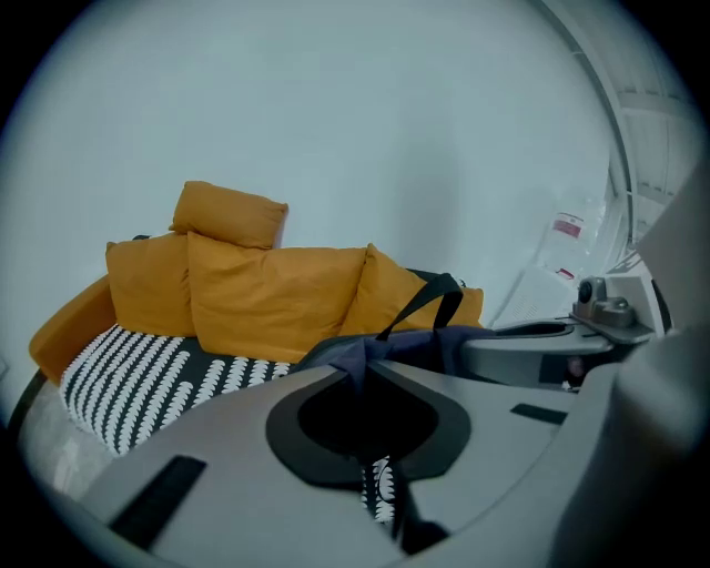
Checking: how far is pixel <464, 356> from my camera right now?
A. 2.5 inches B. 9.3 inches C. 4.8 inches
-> C
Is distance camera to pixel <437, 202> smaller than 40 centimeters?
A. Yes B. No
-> B
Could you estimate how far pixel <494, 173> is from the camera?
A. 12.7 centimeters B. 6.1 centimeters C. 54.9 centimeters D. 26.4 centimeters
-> C
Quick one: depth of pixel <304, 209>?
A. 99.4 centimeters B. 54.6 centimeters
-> B
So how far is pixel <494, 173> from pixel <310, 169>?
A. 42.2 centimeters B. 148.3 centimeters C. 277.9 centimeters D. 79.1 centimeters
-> D
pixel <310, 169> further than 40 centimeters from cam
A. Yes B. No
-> A
